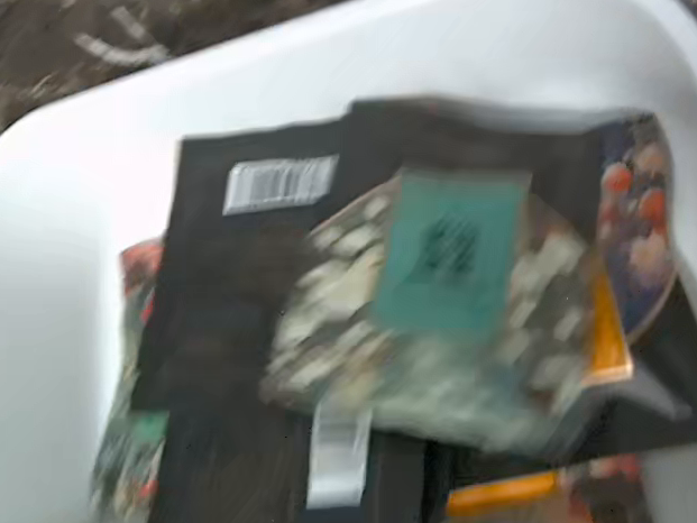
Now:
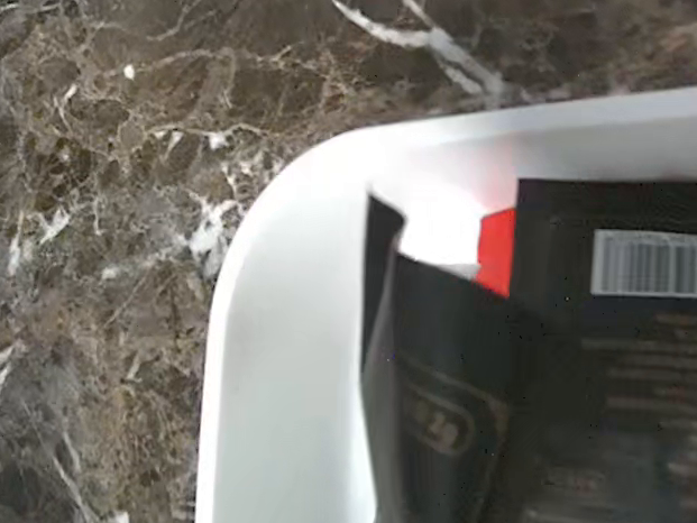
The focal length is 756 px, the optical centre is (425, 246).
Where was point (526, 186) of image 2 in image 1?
[189, 143]
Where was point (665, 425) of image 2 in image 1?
[269, 297]
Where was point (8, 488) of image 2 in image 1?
out of view
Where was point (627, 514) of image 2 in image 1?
[235, 362]
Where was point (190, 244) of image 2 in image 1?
out of view
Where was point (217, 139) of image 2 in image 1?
out of view
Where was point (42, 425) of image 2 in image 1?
out of view
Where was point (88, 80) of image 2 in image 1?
out of view
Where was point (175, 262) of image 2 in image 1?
out of view
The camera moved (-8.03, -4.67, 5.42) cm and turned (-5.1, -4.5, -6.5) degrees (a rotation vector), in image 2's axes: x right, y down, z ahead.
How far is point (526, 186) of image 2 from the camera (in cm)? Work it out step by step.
Same point in image 1: (189, 143)
Lens distortion: small, but non-square pixels can throw off triangulation
Estimated depth ≈ 19.4 cm
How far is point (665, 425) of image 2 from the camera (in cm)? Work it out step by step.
Same point in image 1: (269, 297)
Lens distortion: small, but non-square pixels can throw off triangulation
Estimated depth ≈ 16.1 cm
